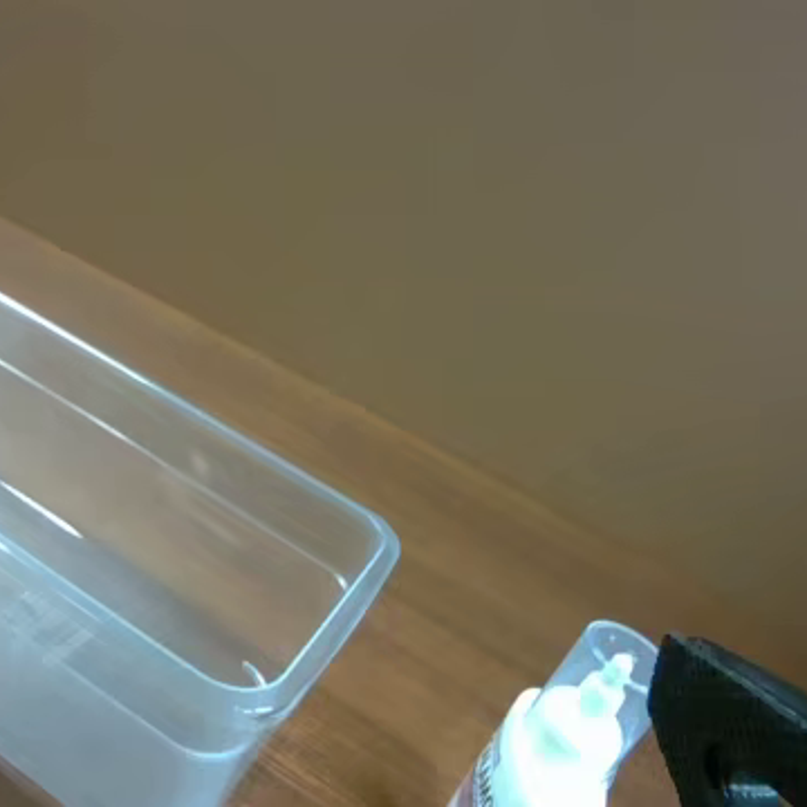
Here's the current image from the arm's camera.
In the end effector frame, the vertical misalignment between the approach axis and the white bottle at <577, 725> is 11.0 cm down.
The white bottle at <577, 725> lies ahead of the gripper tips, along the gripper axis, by 8.8 cm.
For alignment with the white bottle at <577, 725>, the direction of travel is right.
